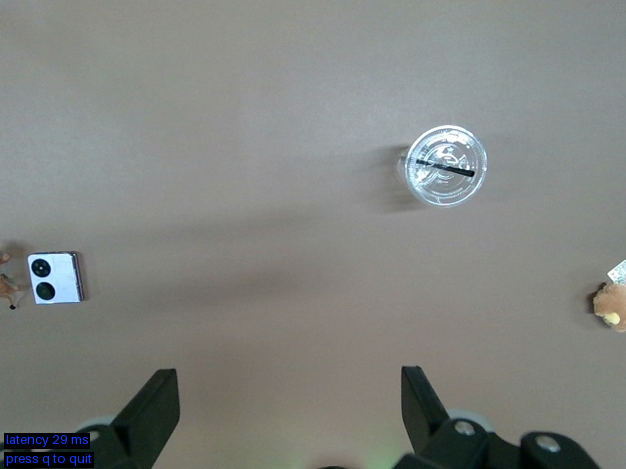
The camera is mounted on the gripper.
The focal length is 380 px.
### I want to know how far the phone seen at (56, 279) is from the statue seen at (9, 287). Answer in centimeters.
8.3

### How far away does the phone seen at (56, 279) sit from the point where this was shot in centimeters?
61.8

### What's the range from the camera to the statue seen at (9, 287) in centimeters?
62.2

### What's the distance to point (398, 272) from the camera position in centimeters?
62.0

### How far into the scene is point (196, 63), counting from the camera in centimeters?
56.5

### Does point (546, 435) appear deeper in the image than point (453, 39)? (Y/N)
N

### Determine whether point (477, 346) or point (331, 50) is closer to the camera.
point (331, 50)

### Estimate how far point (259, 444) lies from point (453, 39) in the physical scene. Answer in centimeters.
74.9

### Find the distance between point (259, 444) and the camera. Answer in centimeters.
68.9

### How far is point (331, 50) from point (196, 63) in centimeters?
20.3

